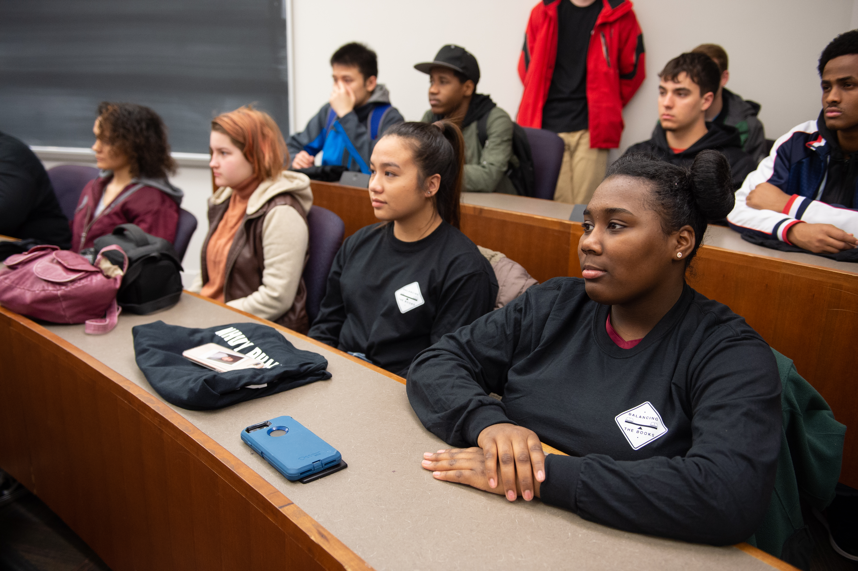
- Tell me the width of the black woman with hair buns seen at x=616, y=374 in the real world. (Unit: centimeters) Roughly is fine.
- 48cm
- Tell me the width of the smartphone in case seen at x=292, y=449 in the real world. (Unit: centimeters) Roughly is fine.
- 8cm
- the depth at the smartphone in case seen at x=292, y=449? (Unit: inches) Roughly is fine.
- 45in
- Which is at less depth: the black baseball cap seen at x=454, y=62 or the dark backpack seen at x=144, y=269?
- the dark backpack
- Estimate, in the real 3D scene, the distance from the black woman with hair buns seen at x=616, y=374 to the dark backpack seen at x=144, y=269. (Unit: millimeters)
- 1125mm
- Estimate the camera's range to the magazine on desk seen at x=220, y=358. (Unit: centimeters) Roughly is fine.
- 143cm
